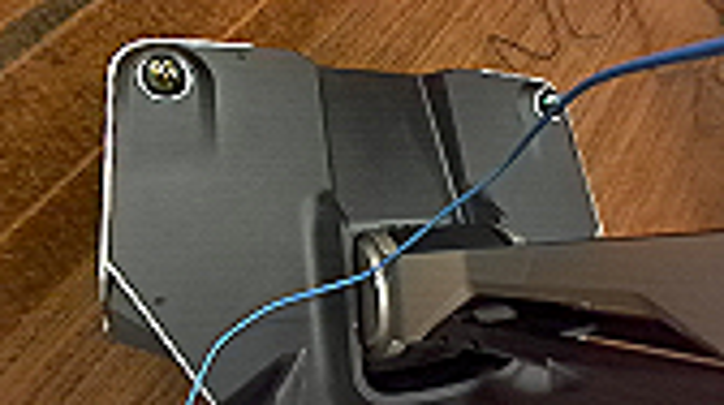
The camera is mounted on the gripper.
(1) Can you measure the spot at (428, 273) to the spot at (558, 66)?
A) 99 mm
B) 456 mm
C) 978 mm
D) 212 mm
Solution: C
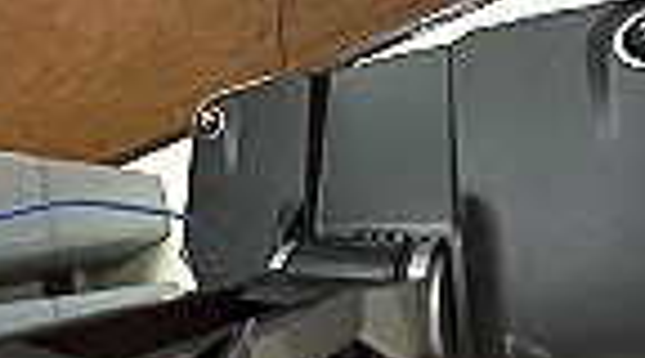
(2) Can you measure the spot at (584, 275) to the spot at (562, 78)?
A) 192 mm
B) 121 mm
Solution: A
